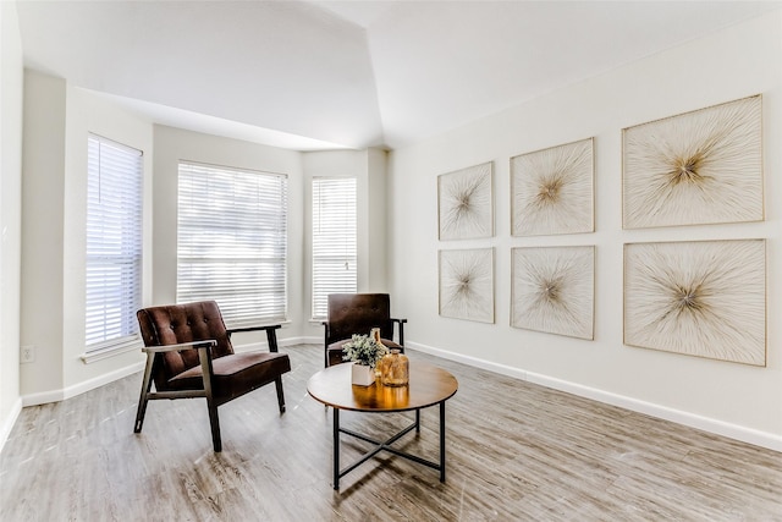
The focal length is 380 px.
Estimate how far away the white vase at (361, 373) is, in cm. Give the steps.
Edges: (351, 375), (375, 375)
Actual span ≈ 14.5 cm
Apparent span = 375 - 351 = 24 px
Depth = focal length × actual span / apparent span = 380 × 14.5 / 24 = 229.6 cm
